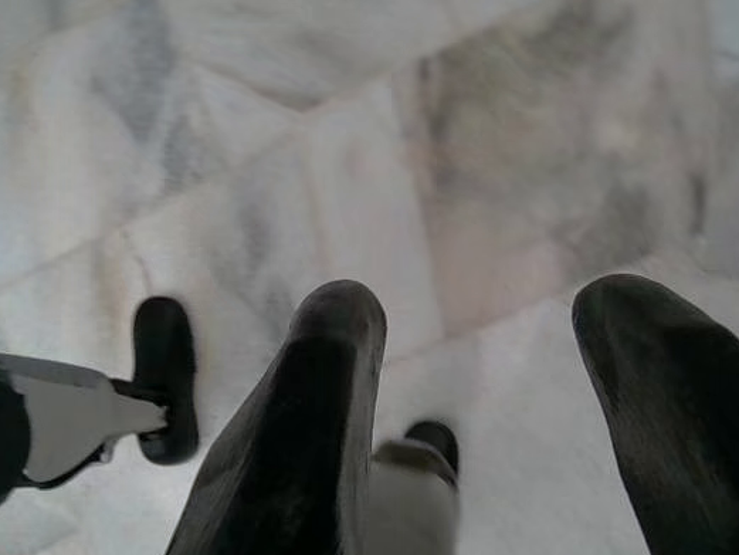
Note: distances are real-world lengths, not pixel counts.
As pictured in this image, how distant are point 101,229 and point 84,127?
0.130 metres

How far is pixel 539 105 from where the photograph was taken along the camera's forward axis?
633 mm

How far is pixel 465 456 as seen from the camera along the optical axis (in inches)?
23.94

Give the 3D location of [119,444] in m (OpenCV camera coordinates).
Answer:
(-0.289, 0.194, 0.666)

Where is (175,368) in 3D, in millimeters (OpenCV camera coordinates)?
(-215, 101, 638)

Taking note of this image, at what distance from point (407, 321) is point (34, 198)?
48.4cm

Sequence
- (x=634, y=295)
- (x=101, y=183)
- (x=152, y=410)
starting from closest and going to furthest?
(x=634, y=295)
(x=152, y=410)
(x=101, y=183)

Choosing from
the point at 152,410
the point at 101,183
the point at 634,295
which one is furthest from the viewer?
the point at 101,183

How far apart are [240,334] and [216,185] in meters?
0.177

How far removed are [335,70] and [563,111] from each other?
0.265 metres

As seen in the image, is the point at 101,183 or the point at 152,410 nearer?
the point at 152,410

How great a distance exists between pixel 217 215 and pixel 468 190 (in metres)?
0.291

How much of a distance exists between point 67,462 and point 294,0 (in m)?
0.548

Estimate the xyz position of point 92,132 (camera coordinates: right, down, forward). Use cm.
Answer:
(-33.7, -17.6, 70.9)

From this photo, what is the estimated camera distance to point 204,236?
0.674 metres

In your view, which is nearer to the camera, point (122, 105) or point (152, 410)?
point (152, 410)

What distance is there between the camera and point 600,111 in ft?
2.044

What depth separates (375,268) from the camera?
0.641 meters

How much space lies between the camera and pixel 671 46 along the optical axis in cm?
61.9

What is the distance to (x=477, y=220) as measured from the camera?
0.630m

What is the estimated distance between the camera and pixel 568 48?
635 millimetres

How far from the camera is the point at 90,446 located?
1.499ft

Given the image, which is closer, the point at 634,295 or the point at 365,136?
the point at 634,295
